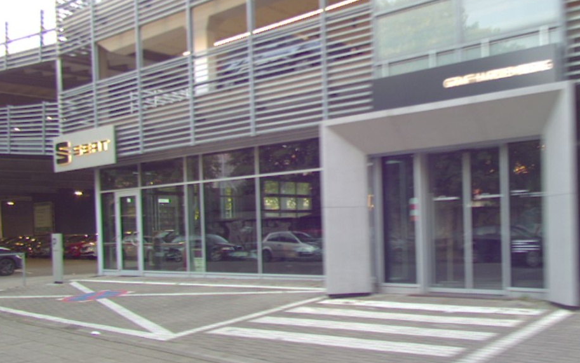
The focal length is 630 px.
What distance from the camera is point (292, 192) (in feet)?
107

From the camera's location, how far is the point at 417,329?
797cm

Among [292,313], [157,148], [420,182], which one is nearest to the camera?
[292,313]

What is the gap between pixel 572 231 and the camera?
811cm

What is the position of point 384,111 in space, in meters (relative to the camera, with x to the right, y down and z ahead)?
(1.71, -1.22, 11.38)

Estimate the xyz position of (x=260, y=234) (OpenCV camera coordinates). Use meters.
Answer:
(-0.67, 1.24, 15.21)

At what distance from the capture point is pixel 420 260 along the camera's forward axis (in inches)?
424

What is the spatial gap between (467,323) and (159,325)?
4943 mm

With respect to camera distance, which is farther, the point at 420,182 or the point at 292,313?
the point at 420,182

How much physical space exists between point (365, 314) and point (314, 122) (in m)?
4.85

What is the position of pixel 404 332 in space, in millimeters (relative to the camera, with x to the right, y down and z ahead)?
(1461, 1858, 7835)

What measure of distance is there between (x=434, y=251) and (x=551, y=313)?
3141mm

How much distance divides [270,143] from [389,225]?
4.58 m

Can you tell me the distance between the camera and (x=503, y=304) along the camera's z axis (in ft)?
29.8

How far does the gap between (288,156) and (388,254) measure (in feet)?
71.9

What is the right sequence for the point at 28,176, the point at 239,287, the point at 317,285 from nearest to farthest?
1. the point at 317,285
2. the point at 239,287
3. the point at 28,176

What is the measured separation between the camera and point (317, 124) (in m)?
13.0

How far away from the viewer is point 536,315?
800 centimetres

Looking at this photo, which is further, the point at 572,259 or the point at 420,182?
the point at 420,182

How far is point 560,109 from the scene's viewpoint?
8467mm

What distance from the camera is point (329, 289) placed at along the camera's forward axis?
11062 millimetres

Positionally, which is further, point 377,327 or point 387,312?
point 387,312

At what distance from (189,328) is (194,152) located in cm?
797
